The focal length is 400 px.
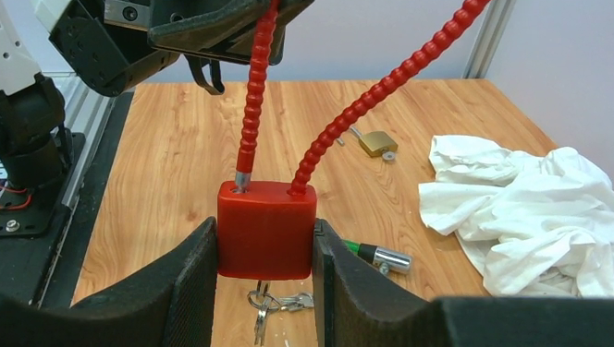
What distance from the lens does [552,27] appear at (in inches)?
26.88

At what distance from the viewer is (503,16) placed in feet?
2.572

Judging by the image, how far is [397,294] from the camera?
79 millimetres

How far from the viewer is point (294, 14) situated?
115 millimetres

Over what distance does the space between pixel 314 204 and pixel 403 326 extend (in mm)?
91

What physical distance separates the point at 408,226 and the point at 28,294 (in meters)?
0.430

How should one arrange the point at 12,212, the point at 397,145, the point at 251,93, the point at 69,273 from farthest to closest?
the point at 397,145
the point at 12,212
the point at 69,273
the point at 251,93

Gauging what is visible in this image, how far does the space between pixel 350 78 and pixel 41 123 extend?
57.7 centimetres

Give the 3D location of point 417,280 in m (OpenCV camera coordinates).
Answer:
(0.122, 0.119, 0.449)

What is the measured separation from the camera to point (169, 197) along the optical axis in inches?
20.01

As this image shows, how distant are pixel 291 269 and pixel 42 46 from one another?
2.533 feet

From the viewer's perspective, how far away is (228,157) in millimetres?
581

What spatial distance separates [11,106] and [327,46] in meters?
0.545

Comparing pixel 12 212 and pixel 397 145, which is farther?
pixel 397 145

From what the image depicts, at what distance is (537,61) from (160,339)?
80.9 cm

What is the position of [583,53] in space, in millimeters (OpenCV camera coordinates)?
(422, -184, 629)

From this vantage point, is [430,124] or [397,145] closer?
[397,145]

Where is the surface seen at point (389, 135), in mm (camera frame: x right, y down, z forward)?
(135, -63, 662)

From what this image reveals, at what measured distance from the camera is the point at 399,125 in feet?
2.256

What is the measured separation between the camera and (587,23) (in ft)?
2.033

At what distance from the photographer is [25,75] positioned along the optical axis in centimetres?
40.0

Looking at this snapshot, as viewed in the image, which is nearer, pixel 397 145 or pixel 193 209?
pixel 193 209

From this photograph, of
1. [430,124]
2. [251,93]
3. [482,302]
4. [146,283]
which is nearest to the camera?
[482,302]
